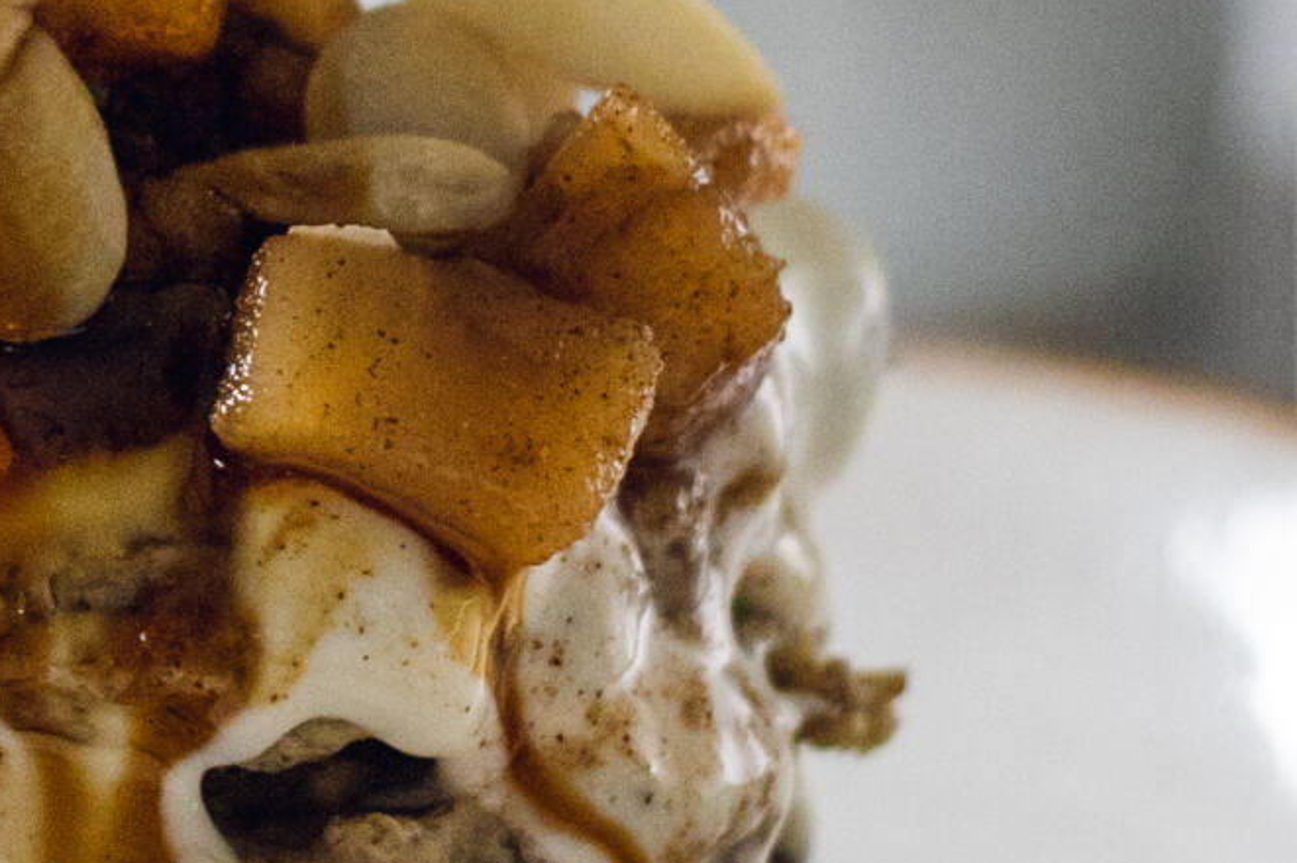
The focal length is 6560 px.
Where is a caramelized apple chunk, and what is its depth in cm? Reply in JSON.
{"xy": [434, 393], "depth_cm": 32.2}
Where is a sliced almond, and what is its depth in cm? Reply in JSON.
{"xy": [583, 0], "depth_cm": 34.5}
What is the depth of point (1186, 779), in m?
0.39
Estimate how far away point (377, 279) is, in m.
0.33
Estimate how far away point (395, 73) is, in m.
0.34
